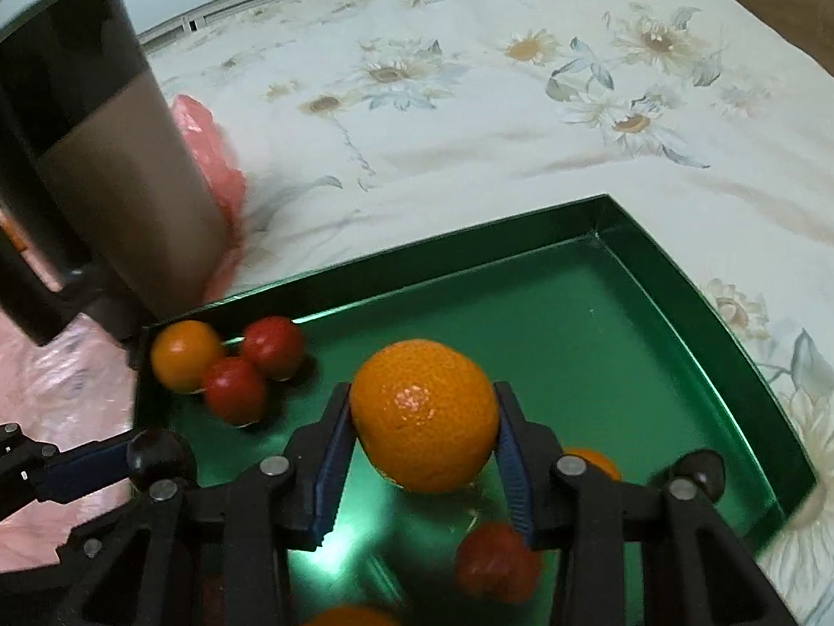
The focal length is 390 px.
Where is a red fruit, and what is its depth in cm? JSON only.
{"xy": [494, 562], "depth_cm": 10.4}
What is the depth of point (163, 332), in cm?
17.0
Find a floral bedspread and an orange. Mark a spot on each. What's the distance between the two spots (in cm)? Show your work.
Floral bedspread: at (514, 70), depth ≈ 40.2 cm
Orange: at (424, 409), depth ≈ 8.9 cm
Offset across the image ≈ 31.6 cm
Depth offset = 40.2 − 8.9 = 31.3 cm
Total distance = √(offset across the image² + depth offset²) = √(31.6² + 31.3²) = 44.5 cm
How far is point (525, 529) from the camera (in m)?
0.07
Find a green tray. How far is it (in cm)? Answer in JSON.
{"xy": [563, 302], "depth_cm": 20.9}
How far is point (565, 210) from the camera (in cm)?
22.4
